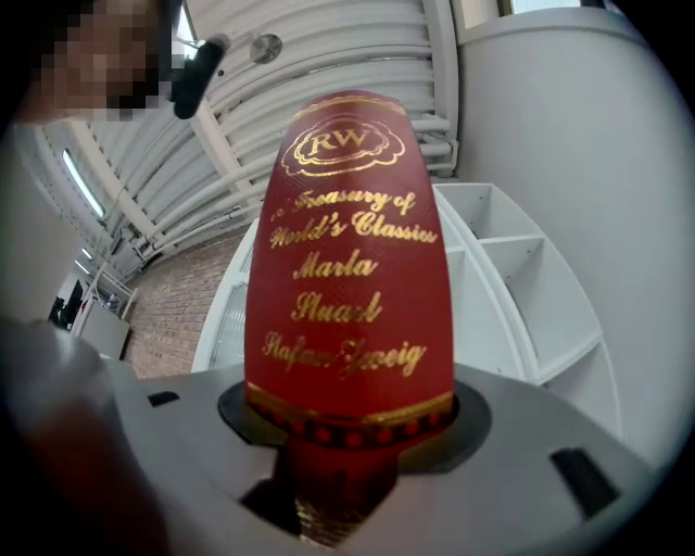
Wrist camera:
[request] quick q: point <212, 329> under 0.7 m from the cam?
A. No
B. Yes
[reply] B.
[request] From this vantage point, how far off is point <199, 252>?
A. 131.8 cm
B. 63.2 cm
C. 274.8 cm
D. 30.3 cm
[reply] A.
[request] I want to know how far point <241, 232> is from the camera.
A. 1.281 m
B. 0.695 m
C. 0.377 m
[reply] A.
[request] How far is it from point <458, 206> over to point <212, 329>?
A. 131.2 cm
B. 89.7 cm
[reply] B.
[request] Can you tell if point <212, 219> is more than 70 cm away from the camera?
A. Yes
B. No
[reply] A.
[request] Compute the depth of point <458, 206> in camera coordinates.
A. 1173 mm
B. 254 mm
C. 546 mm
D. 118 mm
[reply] C.
